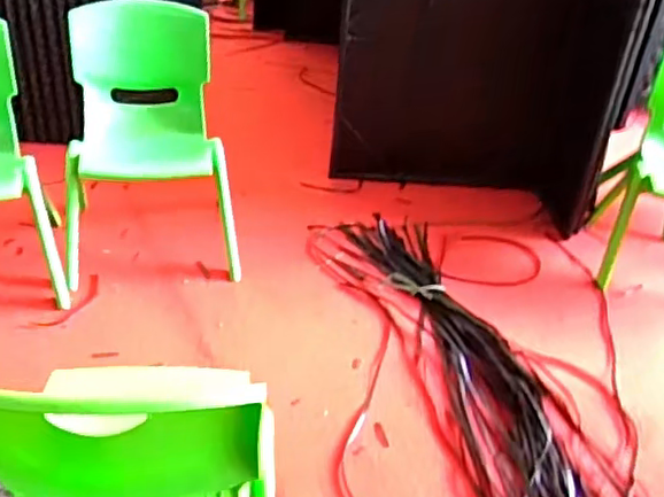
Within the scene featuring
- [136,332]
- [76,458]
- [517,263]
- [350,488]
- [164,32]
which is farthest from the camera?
[517,263]

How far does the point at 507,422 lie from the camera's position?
127.5cm

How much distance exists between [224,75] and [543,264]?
1406 millimetres

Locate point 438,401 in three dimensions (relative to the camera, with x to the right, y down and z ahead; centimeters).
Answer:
(19.4, 27.9, 132.6)

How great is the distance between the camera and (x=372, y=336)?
145.0cm

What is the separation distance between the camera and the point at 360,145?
6.319 ft

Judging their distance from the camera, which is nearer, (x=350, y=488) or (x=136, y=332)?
(x=350, y=488)

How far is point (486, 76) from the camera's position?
1.896 m

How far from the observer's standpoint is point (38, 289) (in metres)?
1.559

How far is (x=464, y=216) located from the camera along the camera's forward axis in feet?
6.215

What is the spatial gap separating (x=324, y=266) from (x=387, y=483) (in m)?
0.606

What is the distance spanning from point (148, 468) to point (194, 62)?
1.084 meters

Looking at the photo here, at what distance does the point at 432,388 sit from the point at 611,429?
1.033ft

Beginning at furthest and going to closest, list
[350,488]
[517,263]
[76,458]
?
[517,263]
[350,488]
[76,458]

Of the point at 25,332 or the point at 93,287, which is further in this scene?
the point at 93,287

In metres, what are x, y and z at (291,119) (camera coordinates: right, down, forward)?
(-0.130, -0.407, 2.298)

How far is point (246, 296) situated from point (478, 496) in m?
0.639

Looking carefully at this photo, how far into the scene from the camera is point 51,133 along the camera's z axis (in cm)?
206.2

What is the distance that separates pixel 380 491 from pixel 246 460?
52.8 centimetres

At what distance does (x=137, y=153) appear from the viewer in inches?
58.58

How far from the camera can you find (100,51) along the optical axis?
155.6cm

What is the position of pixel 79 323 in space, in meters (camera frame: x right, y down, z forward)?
(-0.493, 0.146, 1.401)

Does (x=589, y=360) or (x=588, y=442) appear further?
(x=589, y=360)
